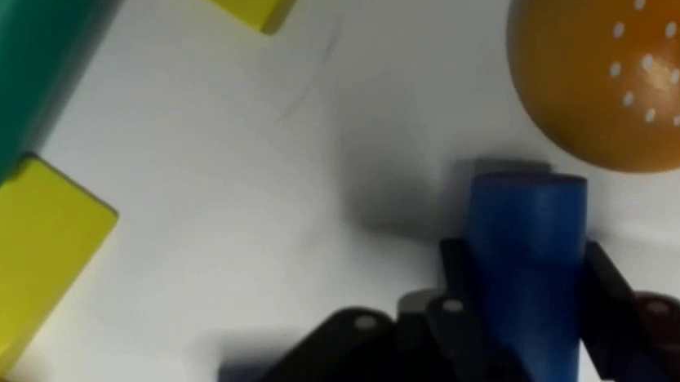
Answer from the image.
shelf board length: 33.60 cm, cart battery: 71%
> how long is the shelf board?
33.60 cm
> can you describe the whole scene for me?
a black gripper at the bottom has a blue cylindrical block between its fingers. around it on a white surface are yellow blocks, a green object and a rounded orange thing with white dots. the view is close up and a bit blurry, with soft shadows on the surface.
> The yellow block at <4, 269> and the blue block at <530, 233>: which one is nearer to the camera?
The blue block
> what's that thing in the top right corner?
a rounded orange object with white dots
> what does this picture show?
a black gripper is holding a blue cylinder over a white surface with a few colorful objects around it.
